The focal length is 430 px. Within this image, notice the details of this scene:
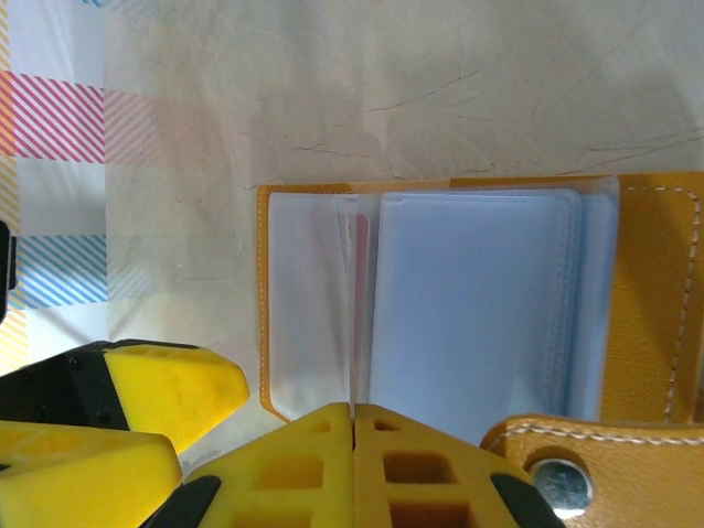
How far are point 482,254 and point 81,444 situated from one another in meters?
0.113

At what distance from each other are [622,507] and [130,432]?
11.6cm

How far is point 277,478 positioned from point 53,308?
1.866 feet

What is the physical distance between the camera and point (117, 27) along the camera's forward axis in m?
0.396

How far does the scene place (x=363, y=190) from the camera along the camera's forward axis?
0.152 meters

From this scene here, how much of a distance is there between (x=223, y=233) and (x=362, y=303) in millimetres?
125

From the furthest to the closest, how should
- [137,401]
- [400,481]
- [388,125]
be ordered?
[137,401]
[388,125]
[400,481]

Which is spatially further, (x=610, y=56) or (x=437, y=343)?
(x=437, y=343)

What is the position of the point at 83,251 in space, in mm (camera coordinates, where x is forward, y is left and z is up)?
(527, 331, 15)

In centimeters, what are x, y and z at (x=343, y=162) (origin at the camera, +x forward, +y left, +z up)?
(16.0, 0.3, 3.7)

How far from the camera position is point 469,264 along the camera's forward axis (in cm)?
10.9

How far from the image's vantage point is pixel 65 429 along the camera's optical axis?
0.116 meters

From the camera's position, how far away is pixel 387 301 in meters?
0.131

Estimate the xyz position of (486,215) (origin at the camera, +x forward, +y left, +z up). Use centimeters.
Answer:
(10.5, -3.2, 1.2)

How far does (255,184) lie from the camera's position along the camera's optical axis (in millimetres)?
210

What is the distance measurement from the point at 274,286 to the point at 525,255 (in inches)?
4.53

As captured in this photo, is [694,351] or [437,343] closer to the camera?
[694,351]

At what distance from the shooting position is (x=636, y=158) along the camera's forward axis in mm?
89

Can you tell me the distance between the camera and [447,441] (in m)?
0.073

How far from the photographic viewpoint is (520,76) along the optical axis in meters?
0.107

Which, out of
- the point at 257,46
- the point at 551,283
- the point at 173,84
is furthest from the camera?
the point at 173,84

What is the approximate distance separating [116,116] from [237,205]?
27.9 centimetres

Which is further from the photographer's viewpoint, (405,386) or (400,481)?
(405,386)
